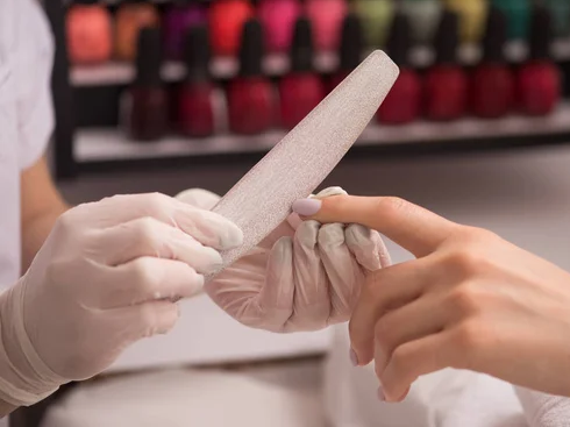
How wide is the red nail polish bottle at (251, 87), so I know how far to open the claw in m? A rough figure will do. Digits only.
0.04
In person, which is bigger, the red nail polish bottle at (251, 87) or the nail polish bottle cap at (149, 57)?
red nail polish bottle
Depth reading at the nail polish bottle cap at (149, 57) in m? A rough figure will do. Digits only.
1.12
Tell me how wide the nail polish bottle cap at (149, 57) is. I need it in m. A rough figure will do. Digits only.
0.02
